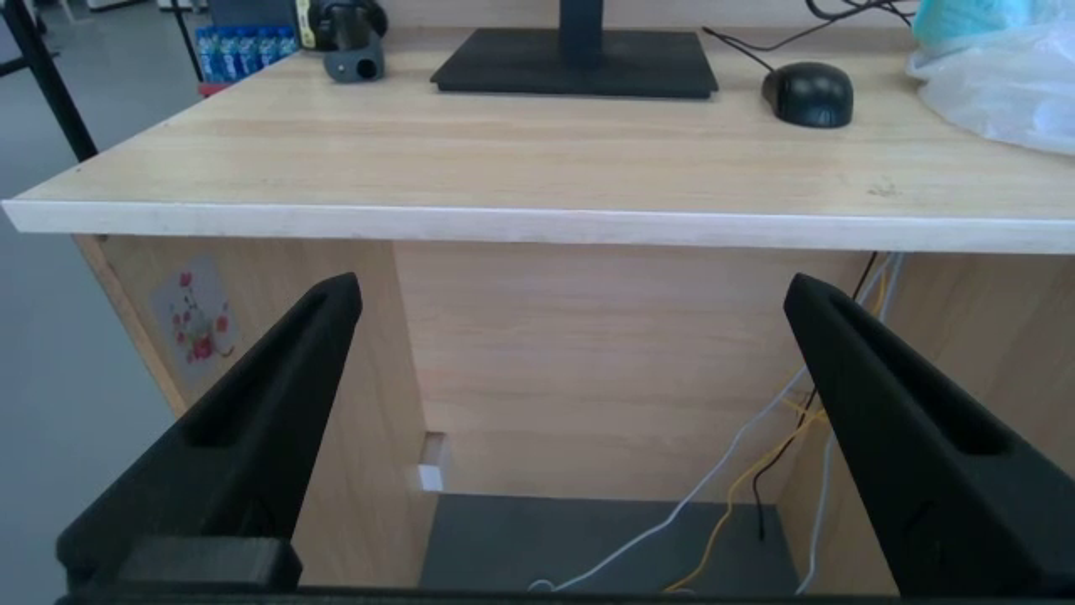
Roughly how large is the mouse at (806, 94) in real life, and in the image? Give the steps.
Actual span ≈ 6.1 cm
Edge pixels: (763, 94), (852, 94)
Span in the image = 852 - 763 = 89 px
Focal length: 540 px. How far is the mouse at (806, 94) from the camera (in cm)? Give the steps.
Distance = focal length * actual span / span in the image = 540 * 6.1 / 89 = 37.0 cm
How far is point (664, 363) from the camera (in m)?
0.951
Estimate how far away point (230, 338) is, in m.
0.437
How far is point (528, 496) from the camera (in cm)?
122.4
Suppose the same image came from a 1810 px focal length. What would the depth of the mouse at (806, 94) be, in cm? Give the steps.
Distance = focal length * actual span / span in the image = 1810 * 6.1 / 89 = 124.1 cm
